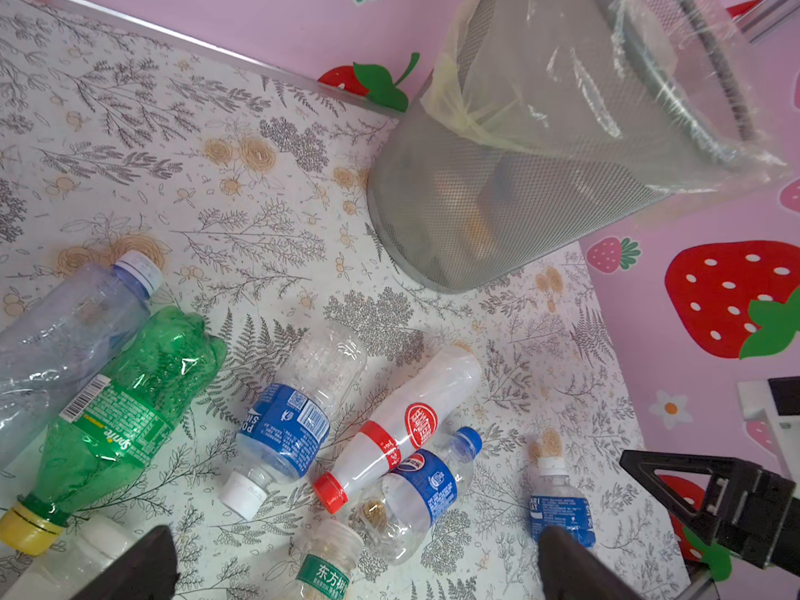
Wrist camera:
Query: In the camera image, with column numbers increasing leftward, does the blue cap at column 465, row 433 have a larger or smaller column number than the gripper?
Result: Smaller
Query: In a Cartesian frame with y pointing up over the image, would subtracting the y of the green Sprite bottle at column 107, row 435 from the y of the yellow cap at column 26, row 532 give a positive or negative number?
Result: Negative
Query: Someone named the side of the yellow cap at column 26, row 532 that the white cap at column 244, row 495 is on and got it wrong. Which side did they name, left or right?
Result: Left
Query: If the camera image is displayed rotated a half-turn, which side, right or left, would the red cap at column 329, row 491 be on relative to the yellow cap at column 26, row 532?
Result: Left
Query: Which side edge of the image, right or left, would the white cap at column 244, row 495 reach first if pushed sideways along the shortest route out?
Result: Left
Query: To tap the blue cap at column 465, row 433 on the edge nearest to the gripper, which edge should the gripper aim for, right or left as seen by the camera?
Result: Left
